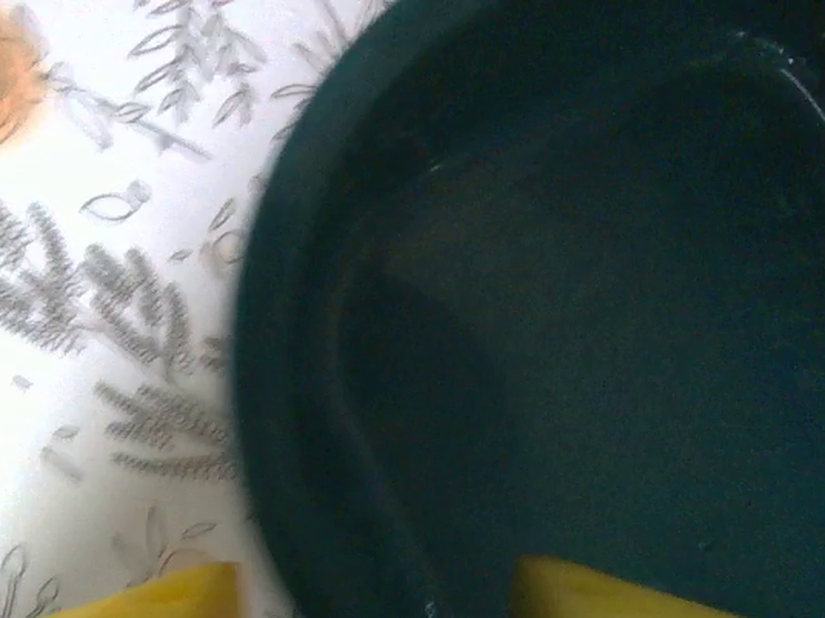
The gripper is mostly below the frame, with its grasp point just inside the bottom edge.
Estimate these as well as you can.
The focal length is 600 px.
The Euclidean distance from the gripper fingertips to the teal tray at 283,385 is 46 millimeters.
